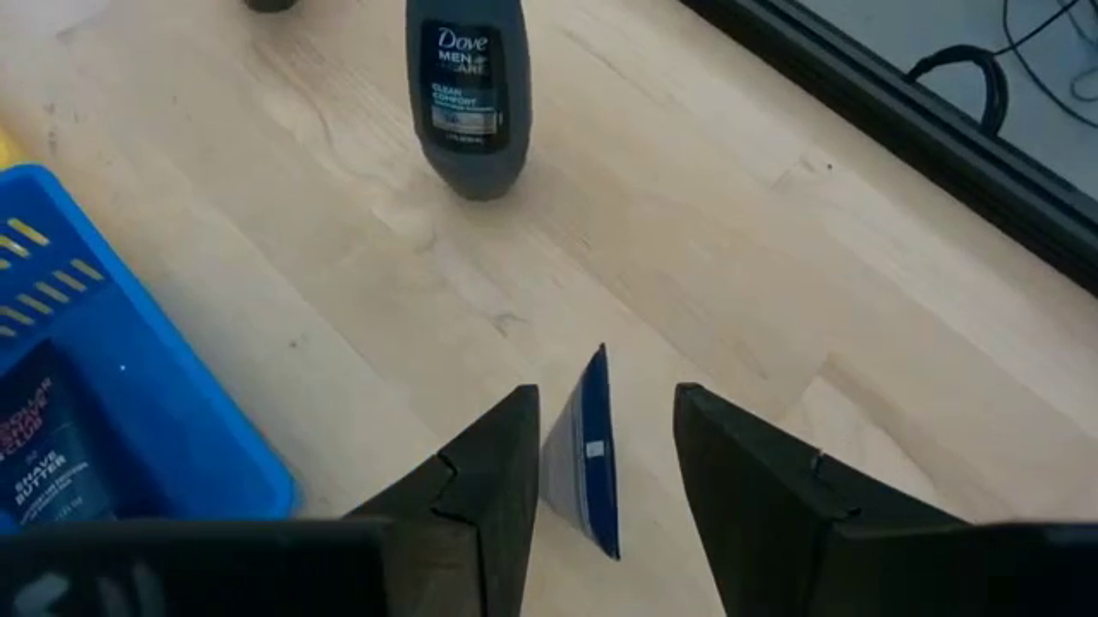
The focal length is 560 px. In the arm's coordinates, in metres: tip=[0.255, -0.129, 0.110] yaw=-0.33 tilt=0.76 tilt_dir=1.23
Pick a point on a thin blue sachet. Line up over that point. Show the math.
Thin blue sachet: pixel (585, 443)
Spot straight below the gripper: (597, 422)
Error right in the picture ≈ -0.002 m
Error up in the picture ≈ -0.005 m
Picture right, in the arm's axes = (cos(yaw), sin(yaw)) = (cos(-0.33), sin(-0.33)) = (0.946, -0.324)
Picture up, in the arm's axes = (-sin(yaw), cos(yaw)) = (0.324, 0.946)
Move = error right · picture right + error up · picture up = -0.002 · (0.946, -0.324) + (-0.005) · (0.324, 0.946) = (-0.004, -0.004) m
New position = tip + move = (0.255, -0.129) + (-0.004, -0.004) = (0.251, -0.133) m
Distance to move = √((-0.004)² + (-0.004)²) = 0.006 m
Lined up already (within 0.02 m)? 0.006 < 0.02, so yes
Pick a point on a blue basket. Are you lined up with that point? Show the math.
Blue basket: pixel (78, 302)
Spot straight below the gripper: (597, 422)
Error right in the picture ≈ -0.201 m
Error up in the picture ≈ 0.063 m
Picture right, in the arm's axes = (cos(yaw), sin(yaw)) = (cos(-0.33), sin(-0.33)) = (0.946, -0.324)
Picture up, in the arm's axes = (-sin(yaw), cos(yaw)) = (0.324, 0.946)
Move = error right · picture right + error up · picture up = -0.201 · (0.946, -0.324) + 0.063 · (0.324, 0.946) = (-0.170, 0.125) m
New position = tip + move = (0.255, -0.129) + (-0.170, 0.125) = (0.085, -0.004) m
Distance to move = √((-0.170)² + 0.125²) = 0.211 m
Lined up (within 0.02 m)? 0.211 ≥ 0.02, so no
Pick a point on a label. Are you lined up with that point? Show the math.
Label: pixel (464, 71)
Spot straight below the gripper: (597, 422)
Error right in the picture ≈ -0.040 m
Error up in the picture ≈ 0.119 m
Picture right, in the arm's axes = (cos(yaw), sin(yaw)) = (cos(-0.33), sin(-0.33)) = (0.946, -0.324)
Picture up, in the arm's axes = (-sin(yaw), cos(yaw)) = (0.324, 0.946)
Move = error right · picture right + error up · picture up = -0.040 · (0.946, -0.324) + 0.119 · (0.324, 0.946) = (0.001, 0.126) m
New position = tip + move = (0.255, -0.129) + (0.001, 0.126) = (0.256, -0.003) m
Distance to move = √(0.001² + 0.126²) = 0.126 m
Lined up (within 0.02 m)? 0.126 ≥ 0.02, so no
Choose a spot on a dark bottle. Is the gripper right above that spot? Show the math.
Dark bottle: pixel (467, 33)
Spot straight below the gripper: (597, 422)
Error right in the picture ≈ -0.037 m
Error up in the picture ≈ 0.121 m
Picture right, in the arm's axes = (cos(yaw), sin(yaw)) = (cos(-0.33), sin(-0.33)) = (0.946, -0.324)
Picture up, in the arm's axes = (-sin(yaw), cos(yaw)) = (0.324, 0.946)
Move = error right · picture right + error up · picture up = -0.037 · (0.946, -0.324) + 0.121 · (0.324, 0.946) = (0.004, 0.126) m
New position = tip + move = (0.255, -0.129) + (0.004, 0.126) = (0.259, -0.003) m
Distance to move = √(0.004² + 0.126²) = 0.126 m
Lined up (within 0.02 m)? 0.126 ≥ 0.02, so no
